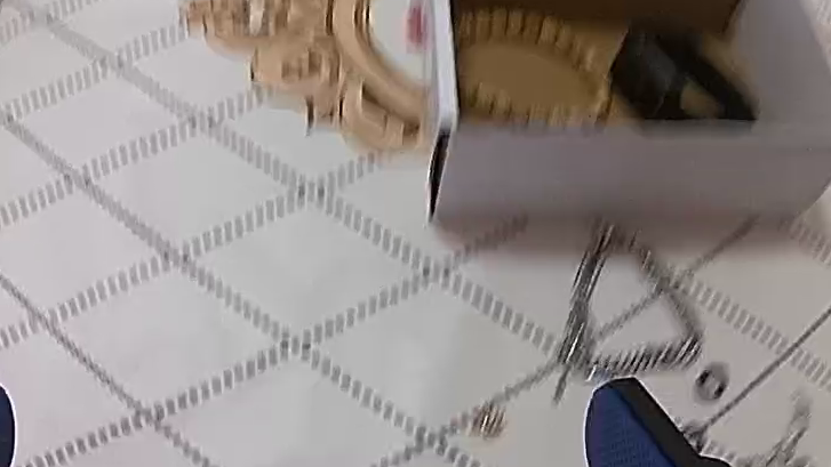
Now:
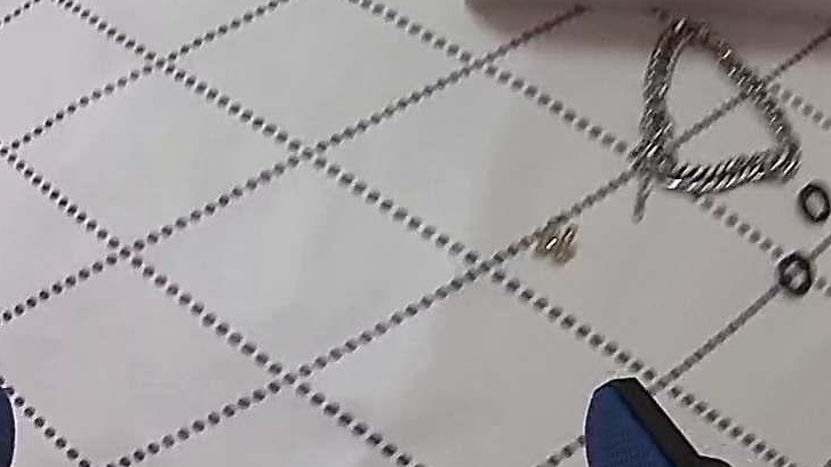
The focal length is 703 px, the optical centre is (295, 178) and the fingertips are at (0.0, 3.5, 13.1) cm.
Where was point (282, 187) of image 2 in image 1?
[274, 369]
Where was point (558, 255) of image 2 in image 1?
[490, 430]
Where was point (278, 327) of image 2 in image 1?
out of view
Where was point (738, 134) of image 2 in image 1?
[649, 328]
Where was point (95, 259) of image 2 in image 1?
[121, 417]
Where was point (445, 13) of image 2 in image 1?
[411, 225]
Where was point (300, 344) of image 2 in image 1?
out of view
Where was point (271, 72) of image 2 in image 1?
[266, 269]
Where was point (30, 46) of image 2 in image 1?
[62, 229]
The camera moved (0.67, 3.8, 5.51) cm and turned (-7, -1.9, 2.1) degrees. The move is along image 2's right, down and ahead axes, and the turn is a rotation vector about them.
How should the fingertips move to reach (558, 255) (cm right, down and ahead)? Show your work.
In image 1: (490, 430)
Lens distortion: too large to triangulate
Depth by eye ≈ 19.2 cm
Right of the camera ≈ 7.6 cm
Down from the camera ≈ 2.2 cm
From the fingertips = (right, down, depth) − fingertips = (7.6, 2.2, 19.2) − (0.0, 3.5, 13.1) = (7.6, -1.3, 6.1) cm
If I closed now, would that point be between the fingertips? no
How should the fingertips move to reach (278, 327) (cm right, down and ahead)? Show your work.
In image 1: out of view, so can't triangulate
Depth by eye ≈ 19.4 cm
Right of the camera = (x − centre x) × depth ÷ focal length = (278 − 295) × 19.4 ÷ 703 = -0.5 cm
Down from the camera = (y − centre y) × depth ÷ focal length = (327 − 178) × 19.4 ÷ 703 = 4.1 cm
From the fingertips = (right, down, depth) − fingertips = (-0.5, 4.1, 19.4) − (0.0, 3.5, 13.1) = (-0.5, 0.6, 6.3) cm
If I closed now, would that point be between the fingertips? no
